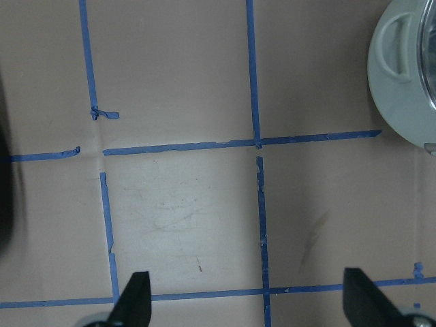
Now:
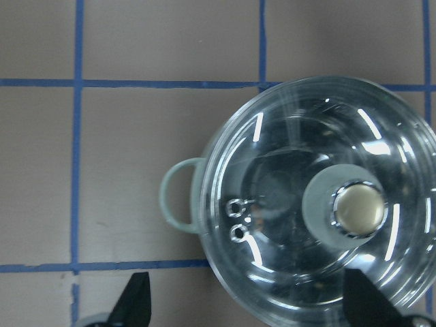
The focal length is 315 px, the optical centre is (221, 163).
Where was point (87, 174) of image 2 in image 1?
[277, 57]
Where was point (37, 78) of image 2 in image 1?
out of view
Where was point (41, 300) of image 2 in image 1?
[247, 167]
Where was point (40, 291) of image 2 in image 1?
[246, 160]
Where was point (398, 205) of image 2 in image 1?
out of view
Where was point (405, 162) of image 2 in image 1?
out of view
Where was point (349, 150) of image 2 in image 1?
out of view
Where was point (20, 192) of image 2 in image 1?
[222, 78]
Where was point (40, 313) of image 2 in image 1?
[247, 178]
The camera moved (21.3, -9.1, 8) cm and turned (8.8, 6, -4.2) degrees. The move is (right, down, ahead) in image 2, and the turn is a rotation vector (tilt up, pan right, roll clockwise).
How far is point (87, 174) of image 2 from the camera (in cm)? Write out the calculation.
Match in image 1: (277, 57)
Lens distortion: small
With the camera's turn undone = (277, 57) rotated by (-8.8, -6, 4.2) degrees = (247, 113)
Disparity in x = 247 - 87 = 160 px
Pixels from centre = 247 - 221 = 26 px
Depth = (focal length × move right - pixels from centre × move ahead) / disparity = (315 × 21.3 - 26 × 8) / 160 = (6709.5 - 208) / 160 = 6501.5 / 160 = 40.6 cm
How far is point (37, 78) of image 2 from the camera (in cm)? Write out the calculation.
Match in image 1: out of view, so can't triangulate
Depth by eye ≈ 40.2 cm
